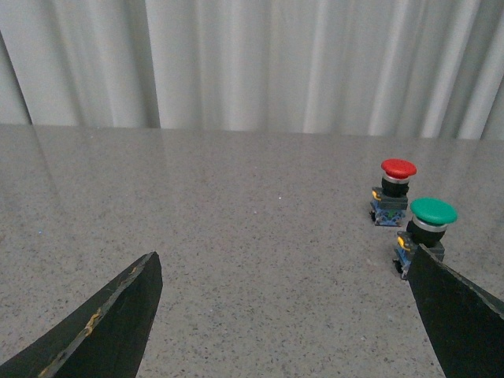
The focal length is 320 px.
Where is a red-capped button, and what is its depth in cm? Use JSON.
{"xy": [398, 168], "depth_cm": 34.9}
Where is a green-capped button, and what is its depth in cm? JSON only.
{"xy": [431, 210], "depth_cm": 27.7}
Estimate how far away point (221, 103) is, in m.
0.682
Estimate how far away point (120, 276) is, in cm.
8.3
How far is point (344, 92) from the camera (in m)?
0.657
